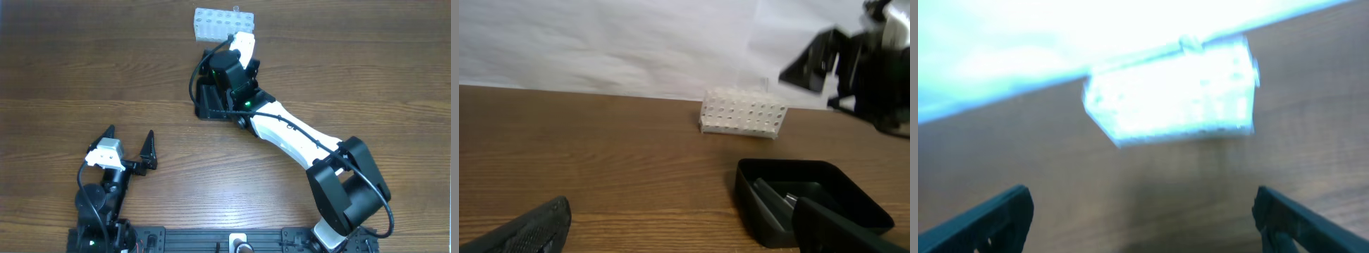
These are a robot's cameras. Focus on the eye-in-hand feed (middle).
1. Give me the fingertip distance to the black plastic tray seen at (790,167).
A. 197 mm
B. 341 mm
B
